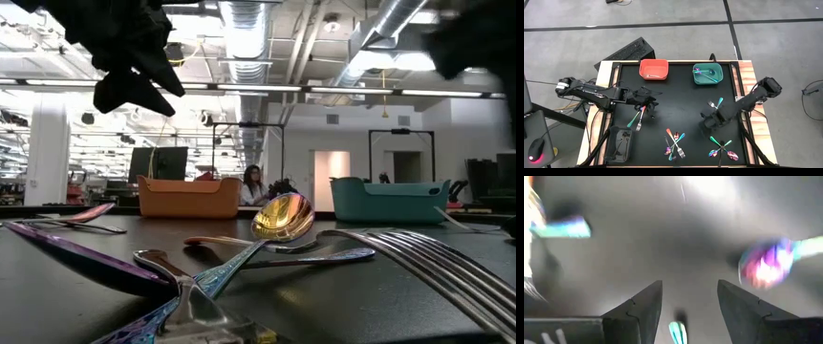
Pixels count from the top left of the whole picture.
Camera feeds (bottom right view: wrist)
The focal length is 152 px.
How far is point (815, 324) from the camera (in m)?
0.039
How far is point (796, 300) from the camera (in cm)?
17.2
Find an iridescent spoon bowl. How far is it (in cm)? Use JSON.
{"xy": [766, 265], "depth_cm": 16.2}
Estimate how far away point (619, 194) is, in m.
0.179
